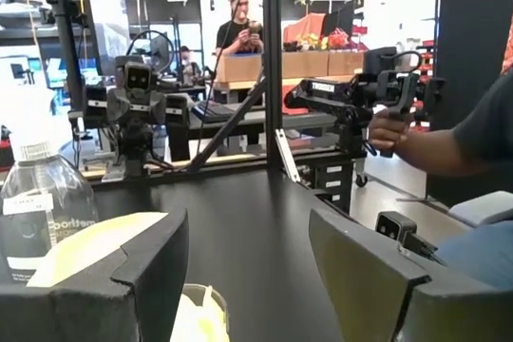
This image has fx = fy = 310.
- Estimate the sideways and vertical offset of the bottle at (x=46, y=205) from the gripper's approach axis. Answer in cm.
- You'd move 15.3 cm to the left and 5.3 cm down.
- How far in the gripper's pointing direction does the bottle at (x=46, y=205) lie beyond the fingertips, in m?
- Around 0.126 m forward.
